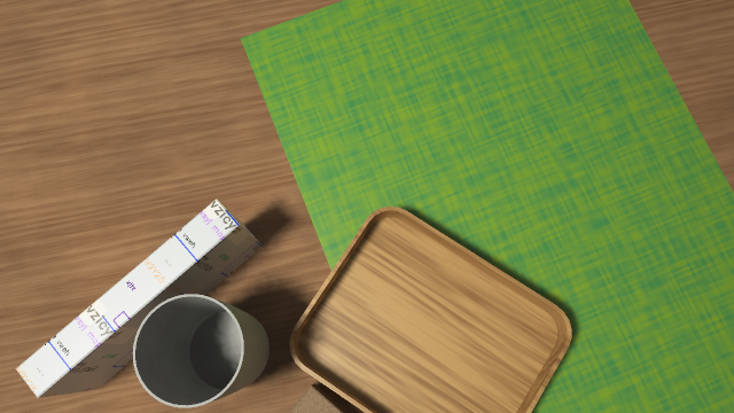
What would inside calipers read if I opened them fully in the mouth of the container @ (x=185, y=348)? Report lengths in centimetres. 5.0
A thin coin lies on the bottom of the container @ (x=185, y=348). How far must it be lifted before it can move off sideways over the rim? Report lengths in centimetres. 8.5
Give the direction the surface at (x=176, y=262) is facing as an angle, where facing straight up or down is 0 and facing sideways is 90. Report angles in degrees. 0
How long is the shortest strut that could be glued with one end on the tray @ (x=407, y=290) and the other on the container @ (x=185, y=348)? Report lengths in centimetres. 1.4
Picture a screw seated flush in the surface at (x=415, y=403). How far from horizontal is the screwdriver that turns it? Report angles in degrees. 90
